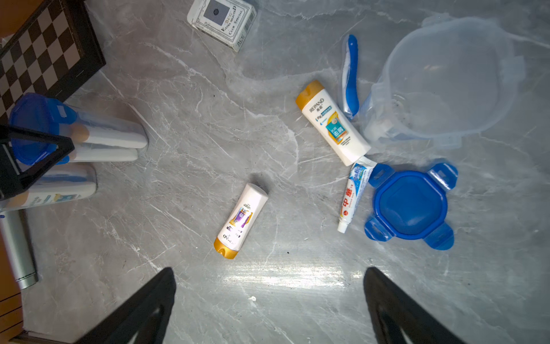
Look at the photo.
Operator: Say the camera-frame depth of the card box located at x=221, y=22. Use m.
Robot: Around 0.317 metres
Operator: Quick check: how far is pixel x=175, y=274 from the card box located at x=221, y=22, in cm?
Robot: Around 42.7 centimetres
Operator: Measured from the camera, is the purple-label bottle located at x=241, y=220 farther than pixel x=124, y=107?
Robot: No
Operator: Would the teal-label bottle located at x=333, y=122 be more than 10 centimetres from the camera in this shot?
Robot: Yes
